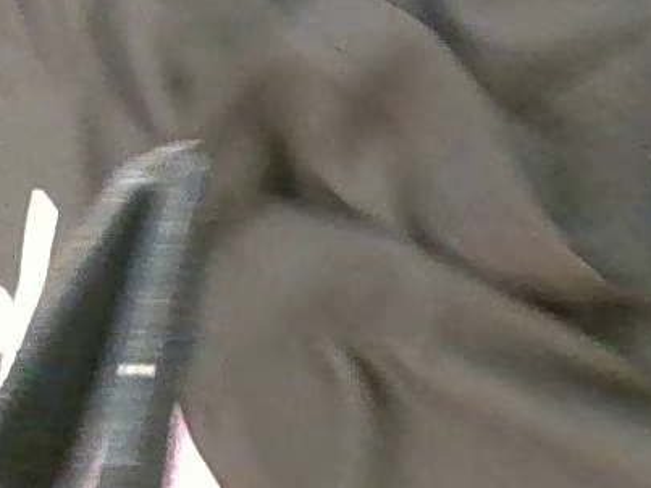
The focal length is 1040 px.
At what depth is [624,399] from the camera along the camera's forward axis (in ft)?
0.745

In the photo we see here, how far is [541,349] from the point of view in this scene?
0.755ft

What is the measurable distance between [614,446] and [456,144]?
0.242 ft

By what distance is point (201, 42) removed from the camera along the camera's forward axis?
0.809 feet

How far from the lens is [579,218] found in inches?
9.23

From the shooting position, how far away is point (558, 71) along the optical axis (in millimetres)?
242

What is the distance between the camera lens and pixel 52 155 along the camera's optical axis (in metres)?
0.245

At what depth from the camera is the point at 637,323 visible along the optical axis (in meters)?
0.232

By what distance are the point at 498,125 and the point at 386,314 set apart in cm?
4.9

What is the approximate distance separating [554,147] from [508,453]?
0.230ft

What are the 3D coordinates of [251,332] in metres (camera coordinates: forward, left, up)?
(0.240, 0.017, -0.020)

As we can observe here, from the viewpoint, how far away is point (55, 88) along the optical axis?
24.6 centimetres

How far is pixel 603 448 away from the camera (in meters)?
0.224

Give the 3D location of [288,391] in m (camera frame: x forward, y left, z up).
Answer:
(0.237, 0.008, -0.033)

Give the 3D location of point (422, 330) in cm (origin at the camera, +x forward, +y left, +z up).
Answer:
(23.4, -2.2, -1.9)
